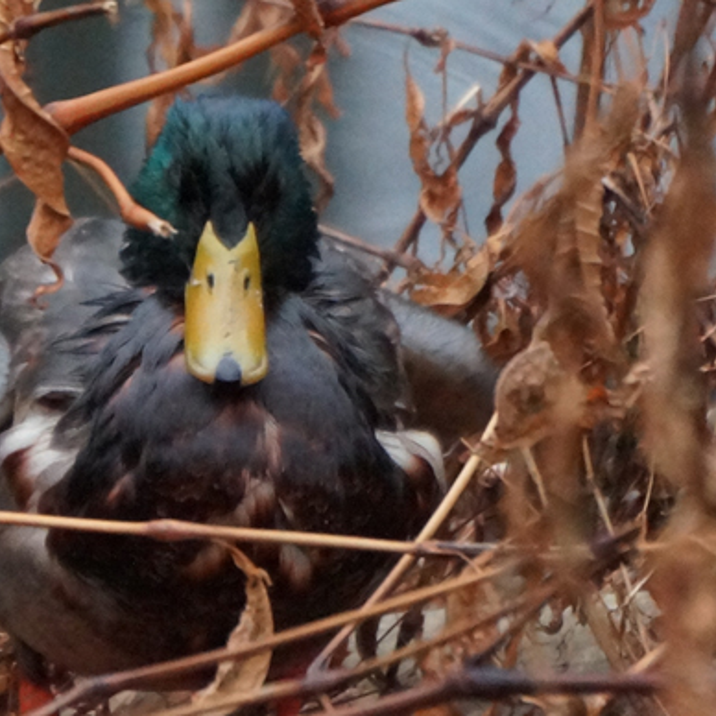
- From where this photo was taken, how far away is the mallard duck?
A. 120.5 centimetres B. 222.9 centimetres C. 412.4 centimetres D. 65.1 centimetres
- D. 65.1 centimetres
